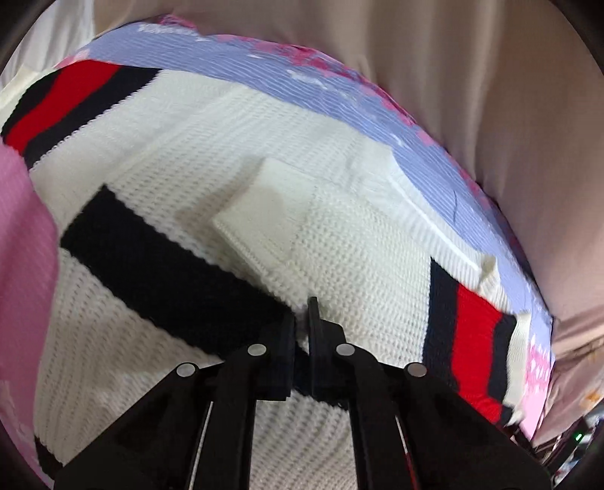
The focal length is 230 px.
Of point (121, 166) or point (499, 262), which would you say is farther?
point (499, 262)

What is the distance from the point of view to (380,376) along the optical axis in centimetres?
6.3

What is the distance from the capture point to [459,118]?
26.6 centimetres

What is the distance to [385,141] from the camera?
242mm

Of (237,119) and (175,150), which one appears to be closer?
(175,150)

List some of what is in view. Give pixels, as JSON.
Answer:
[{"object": "white knit sweater", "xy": [234, 196]}]

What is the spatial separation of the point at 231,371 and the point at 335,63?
1.385 feet

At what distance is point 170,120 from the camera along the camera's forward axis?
5.79 inches

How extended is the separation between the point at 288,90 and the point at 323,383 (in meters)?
0.260

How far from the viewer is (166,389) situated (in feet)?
0.184

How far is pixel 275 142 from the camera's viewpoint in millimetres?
175

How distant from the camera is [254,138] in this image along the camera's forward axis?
0.169 meters

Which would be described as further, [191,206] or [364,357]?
[191,206]

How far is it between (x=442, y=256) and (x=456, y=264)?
2.5cm

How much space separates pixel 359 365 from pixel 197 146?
170 mm

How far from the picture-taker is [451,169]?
0.324 metres

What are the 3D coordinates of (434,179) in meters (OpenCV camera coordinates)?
(0.171, -0.087, 0.255)

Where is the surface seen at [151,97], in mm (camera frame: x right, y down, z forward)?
(-136, -136, 144)
